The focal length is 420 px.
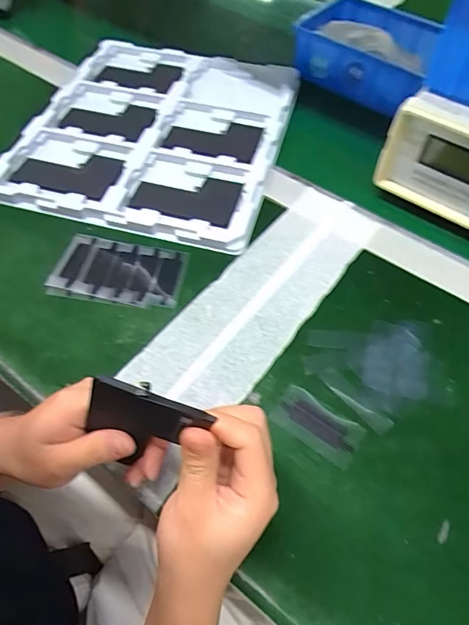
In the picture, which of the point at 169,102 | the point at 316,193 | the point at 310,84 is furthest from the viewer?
the point at 310,84

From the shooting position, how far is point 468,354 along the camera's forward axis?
0.352 metres

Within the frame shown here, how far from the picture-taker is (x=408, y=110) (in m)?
0.378

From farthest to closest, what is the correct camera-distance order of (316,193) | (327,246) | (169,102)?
(169,102), (316,193), (327,246)

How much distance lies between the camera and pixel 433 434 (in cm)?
31.4

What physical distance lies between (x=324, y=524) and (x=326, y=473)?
33 millimetres

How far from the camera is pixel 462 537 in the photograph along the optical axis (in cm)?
27.9

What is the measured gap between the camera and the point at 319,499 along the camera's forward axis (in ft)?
0.953

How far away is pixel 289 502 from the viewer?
0.288m

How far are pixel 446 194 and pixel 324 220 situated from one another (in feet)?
0.389

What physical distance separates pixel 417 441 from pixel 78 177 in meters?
0.416

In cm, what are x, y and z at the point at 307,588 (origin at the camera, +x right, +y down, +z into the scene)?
(4.6, 17.2, 26.2)

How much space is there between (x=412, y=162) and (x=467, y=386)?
0.718 ft

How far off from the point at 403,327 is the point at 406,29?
1.422 ft

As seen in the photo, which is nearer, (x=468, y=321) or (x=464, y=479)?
(x=464, y=479)

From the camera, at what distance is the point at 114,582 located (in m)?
0.408

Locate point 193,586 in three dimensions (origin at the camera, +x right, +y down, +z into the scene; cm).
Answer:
(-2.2, 14.4, 22.2)

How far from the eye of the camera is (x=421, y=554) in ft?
0.900

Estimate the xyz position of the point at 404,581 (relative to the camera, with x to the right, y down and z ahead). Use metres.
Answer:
(0.107, 0.170, 0.266)

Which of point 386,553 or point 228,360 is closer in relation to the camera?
point 386,553

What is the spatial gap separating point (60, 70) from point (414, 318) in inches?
20.96

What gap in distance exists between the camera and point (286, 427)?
1.040 ft

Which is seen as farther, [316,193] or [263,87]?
[263,87]
